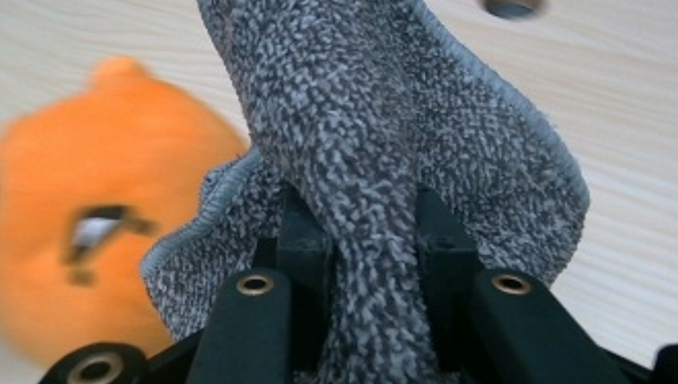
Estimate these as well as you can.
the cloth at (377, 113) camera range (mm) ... 85
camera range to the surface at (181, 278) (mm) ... 88
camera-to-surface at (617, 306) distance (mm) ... 217
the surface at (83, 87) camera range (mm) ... 345
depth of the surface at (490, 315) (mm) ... 65
